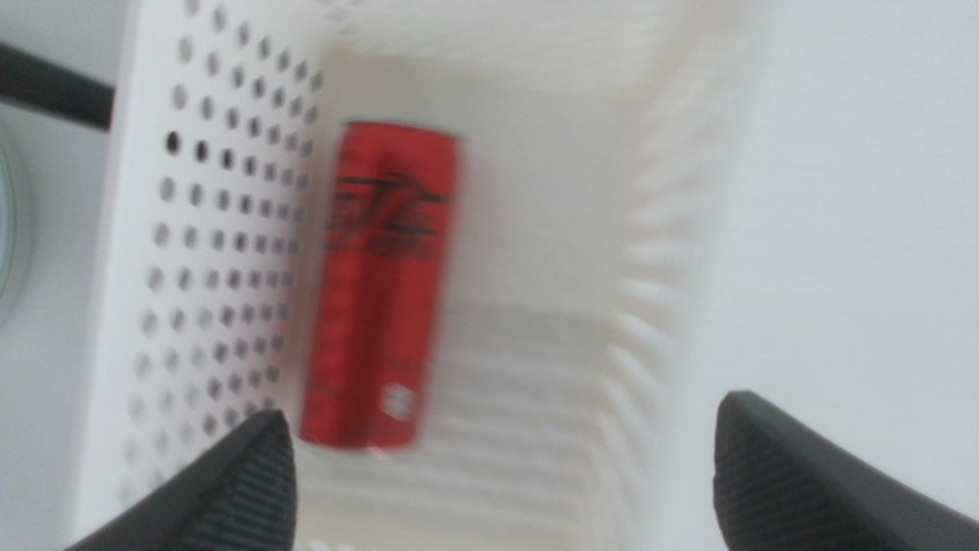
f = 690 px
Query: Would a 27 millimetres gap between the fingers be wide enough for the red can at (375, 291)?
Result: no
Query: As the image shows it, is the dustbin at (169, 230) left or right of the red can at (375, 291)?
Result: left
